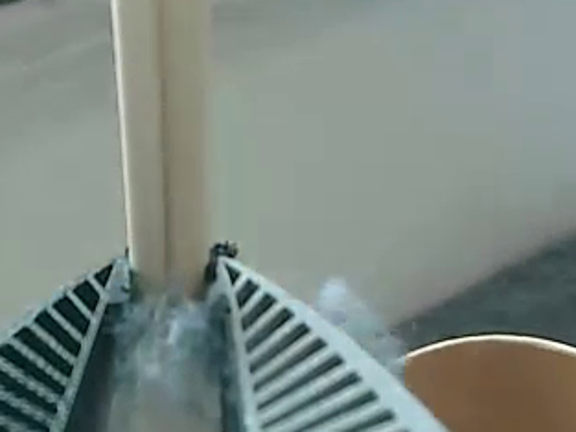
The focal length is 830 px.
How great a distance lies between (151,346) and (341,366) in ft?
0.104

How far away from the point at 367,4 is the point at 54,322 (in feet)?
1.185

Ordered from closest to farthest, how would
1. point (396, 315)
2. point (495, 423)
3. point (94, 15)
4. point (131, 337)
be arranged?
point (131, 337)
point (495, 423)
point (94, 15)
point (396, 315)

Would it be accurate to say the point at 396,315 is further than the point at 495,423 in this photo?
Yes

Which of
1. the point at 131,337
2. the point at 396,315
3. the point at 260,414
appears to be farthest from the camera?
the point at 396,315

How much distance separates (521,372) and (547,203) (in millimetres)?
377

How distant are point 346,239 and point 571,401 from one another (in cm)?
28.5

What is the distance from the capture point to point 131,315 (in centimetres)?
12.4

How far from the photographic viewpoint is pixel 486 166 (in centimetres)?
53.5

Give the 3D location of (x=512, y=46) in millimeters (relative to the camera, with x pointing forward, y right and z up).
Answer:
(512, 132, 101)

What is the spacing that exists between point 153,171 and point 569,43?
0.470 metres

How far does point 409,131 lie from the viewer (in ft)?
1.617

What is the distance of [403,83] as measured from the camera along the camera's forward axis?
0.478 meters

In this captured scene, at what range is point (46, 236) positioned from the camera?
0.391 metres

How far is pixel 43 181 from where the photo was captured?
1.243ft

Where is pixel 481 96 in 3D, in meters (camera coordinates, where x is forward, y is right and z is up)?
(0.513, 0.114, 0.072)

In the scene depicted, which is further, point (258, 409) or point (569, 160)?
point (569, 160)

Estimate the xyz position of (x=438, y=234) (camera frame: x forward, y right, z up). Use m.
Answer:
(0.535, 0.092, -0.011)

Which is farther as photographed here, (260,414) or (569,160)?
(569,160)

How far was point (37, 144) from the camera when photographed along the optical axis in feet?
1.215

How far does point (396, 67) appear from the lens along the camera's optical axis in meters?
0.471

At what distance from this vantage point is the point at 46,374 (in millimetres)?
104

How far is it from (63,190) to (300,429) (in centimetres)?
31.1
